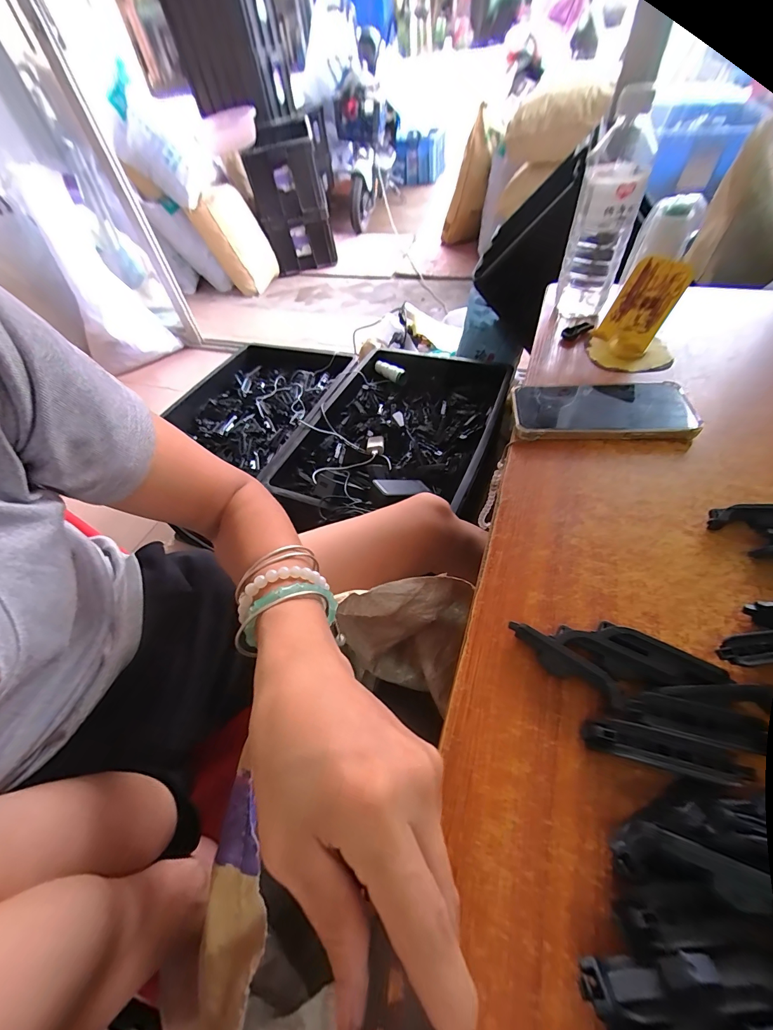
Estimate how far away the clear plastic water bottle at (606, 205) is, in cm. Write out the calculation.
Opposite edges: (643, 84), (572, 324)
True size: about 30.4 cm
Apparent size = sqrt((643 - 572)^2 + (324 - 84)^2) = 250 px
Focal length: about 370 px
Distance from the camera = focal length * true size / apparent size = 370 * 30.4 / 250 = 45.0 cm
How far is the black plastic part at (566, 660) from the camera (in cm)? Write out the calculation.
Opposite edges: (510, 622), (620, 706)
True size: about 8.8 cm
Apparent size = sqrt((620 - 510)^2 + (706 - 622)^2) = 138 px
Distance from the camera = focal length * true size / apparent size = 370 * 8.8 / 138 = 23.6 cm
